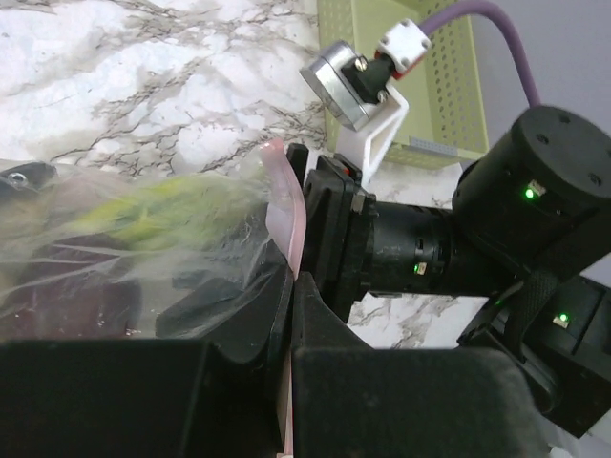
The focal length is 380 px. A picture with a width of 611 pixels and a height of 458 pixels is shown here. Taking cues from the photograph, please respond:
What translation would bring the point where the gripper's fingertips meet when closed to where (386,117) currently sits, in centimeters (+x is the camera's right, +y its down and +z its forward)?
(4.5, -7.6, 3.6)

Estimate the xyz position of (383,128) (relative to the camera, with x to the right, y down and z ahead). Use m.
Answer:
(0.038, -0.053, 0.187)

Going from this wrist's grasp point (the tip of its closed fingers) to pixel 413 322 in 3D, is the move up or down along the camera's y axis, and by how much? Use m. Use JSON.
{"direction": "down", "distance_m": 0.095}

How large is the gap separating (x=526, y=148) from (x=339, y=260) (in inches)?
3.82

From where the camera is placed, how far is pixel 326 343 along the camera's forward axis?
77 mm

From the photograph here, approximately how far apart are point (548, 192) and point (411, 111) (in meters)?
0.422

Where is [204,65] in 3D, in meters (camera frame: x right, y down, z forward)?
(-0.110, -0.180, 0.397)

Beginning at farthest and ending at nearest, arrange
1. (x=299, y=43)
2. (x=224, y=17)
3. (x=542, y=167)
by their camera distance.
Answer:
(x=299, y=43)
(x=224, y=17)
(x=542, y=167)

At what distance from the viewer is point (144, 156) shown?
1.145 ft

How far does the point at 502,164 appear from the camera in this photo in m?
0.171

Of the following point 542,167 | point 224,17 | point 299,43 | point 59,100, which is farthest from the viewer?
point 299,43

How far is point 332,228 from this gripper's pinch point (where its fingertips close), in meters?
0.034

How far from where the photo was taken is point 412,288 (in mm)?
218

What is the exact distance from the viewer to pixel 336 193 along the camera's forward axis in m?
0.163

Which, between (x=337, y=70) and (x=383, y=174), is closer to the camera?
(x=337, y=70)

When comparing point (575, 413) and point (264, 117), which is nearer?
point (575, 413)

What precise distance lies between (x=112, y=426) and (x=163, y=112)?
38.4 cm

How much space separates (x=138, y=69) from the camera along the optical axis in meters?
0.361

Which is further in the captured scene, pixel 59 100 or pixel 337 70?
pixel 59 100

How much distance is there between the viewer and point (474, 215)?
0.630 ft

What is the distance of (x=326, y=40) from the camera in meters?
0.463

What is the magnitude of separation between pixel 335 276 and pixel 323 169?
0.057 m

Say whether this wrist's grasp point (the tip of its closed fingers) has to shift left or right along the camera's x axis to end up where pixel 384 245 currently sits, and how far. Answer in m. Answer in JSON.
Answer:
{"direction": "right", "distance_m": 0.048}

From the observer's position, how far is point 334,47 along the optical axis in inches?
7.01

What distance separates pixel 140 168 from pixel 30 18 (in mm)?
155

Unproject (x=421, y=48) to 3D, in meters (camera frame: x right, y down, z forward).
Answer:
(0.054, -0.088, 0.176)
